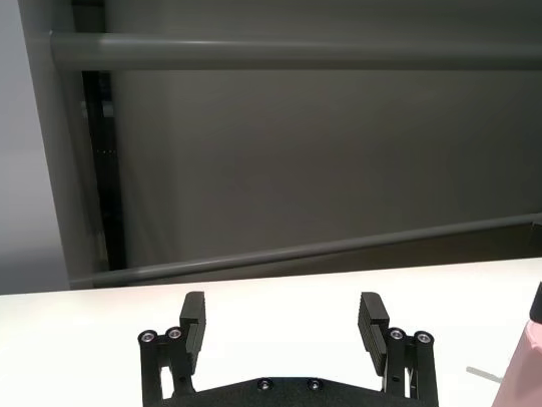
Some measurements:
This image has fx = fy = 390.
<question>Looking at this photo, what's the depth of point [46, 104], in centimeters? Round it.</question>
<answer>That's 41 centimeters.</answer>
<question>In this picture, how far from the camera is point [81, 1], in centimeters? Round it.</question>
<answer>71 centimeters, roughly.</answer>
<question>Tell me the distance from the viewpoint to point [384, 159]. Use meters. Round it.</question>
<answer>I'd estimate 0.94 meters.</answer>
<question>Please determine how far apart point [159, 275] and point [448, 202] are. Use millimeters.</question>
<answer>Roughly 780 millimeters.</answer>
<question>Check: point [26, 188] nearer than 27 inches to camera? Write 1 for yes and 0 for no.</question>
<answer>1</answer>
